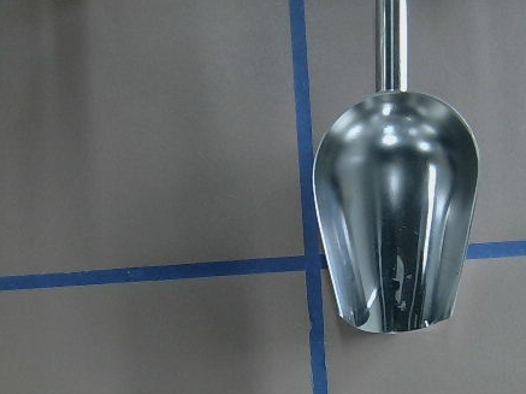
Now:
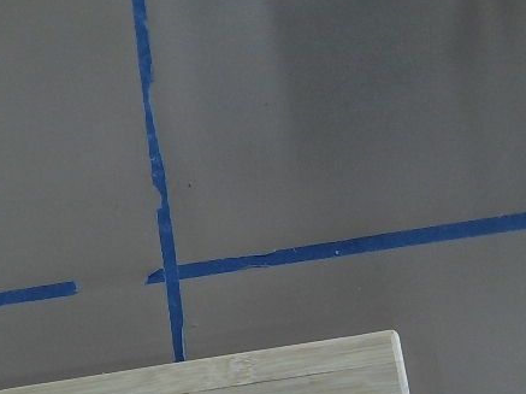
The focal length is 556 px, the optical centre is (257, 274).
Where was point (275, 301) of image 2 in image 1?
out of view
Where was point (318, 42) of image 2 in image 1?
out of view
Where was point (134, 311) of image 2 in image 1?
out of view
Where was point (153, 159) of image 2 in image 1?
out of view
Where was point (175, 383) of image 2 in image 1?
out of view
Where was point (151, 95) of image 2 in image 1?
out of view
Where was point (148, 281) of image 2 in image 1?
out of view
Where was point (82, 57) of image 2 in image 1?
out of view
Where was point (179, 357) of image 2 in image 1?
out of view
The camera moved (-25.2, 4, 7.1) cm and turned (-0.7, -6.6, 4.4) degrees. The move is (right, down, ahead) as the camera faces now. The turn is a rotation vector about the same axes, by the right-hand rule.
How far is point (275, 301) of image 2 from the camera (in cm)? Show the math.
Same point in image 1: out of view, so can't triangulate
Depth by eye ~ 36.5 cm
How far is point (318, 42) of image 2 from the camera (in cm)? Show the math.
Same point in image 1: out of view, so can't triangulate
Depth by eye ~ 36.0 cm
